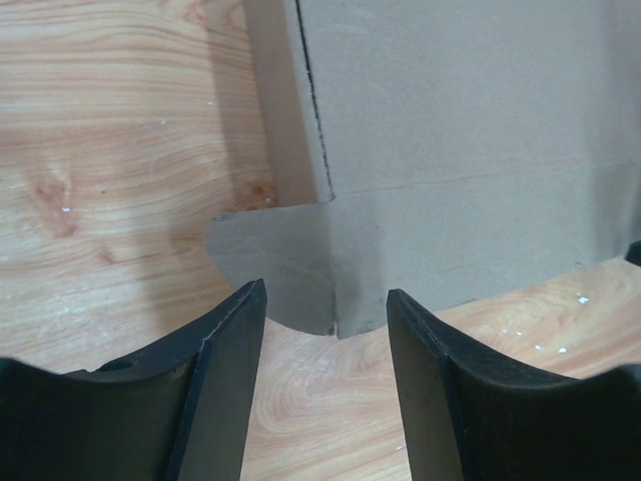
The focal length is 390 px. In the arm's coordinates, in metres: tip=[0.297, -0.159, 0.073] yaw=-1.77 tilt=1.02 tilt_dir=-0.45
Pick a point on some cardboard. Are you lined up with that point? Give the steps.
Cardboard: at (459, 135)
Spot straight below the gripper: (321, 292)
Offset right in the picture ≈ 0.066 m
Offset up in the picture ≈ 0.073 m
Picture right, in the arm's axes = (cos(yaw), sin(yaw)) = (cos(-1.77), sin(-1.77)) = (-0.198, -0.980)
Picture up, in the arm's axes = (-sin(yaw), cos(yaw)) = (0.980, -0.198)
Move = offset right × picture right + offset up × picture up = 0.066 × (-0.198, -0.980) + 0.073 × (0.980, -0.198) = (0.058, -0.079) m
New position = tip + move = (0.297, -0.159) + (0.058, -0.079) = (0.355, -0.238) m
Length of the move = √(0.058² + (-0.079)²) = 0.098 m
Lined up (within 0.02 m)? 0.098 ≥ 0.02, so no
